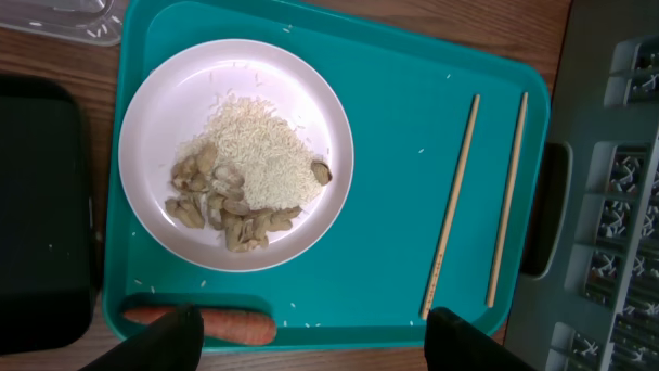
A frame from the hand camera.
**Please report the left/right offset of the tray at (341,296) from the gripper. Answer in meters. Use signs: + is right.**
0.027

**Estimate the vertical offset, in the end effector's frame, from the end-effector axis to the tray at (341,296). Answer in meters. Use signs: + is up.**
-0.170

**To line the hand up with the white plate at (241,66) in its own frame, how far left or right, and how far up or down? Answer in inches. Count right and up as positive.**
-2.3, 1.6

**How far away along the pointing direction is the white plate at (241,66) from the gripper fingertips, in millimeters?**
230

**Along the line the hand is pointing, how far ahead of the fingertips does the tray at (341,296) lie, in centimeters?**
19.8

